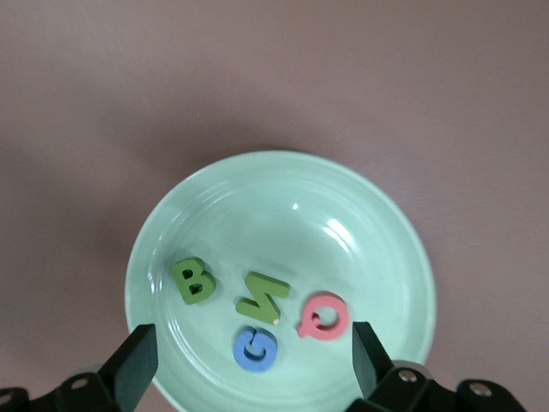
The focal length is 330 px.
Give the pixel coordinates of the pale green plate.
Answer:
(377, 249)

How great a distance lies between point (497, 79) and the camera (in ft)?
0.686

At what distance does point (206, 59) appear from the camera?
8.74 inches

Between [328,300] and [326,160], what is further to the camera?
[328,300]

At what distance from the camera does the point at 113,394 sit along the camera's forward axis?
109 mm

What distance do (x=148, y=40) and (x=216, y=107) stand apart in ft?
0.213

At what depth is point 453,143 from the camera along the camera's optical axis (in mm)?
215

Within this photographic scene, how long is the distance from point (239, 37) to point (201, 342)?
21.2cm

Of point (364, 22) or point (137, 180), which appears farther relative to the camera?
point (137, 180)

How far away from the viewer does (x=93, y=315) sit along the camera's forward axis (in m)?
0.247

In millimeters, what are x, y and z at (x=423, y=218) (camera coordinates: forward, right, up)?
(221, 98, -7)

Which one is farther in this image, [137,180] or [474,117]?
[137,180]

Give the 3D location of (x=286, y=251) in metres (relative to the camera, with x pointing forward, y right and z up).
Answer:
(0.225, 0.006, -0.030)

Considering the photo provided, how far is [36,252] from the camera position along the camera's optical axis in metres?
0.246

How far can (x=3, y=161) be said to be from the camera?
240 millimetres

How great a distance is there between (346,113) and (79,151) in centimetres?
18.9

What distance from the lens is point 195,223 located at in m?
0.225

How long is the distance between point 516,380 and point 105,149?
32.8 centimetres
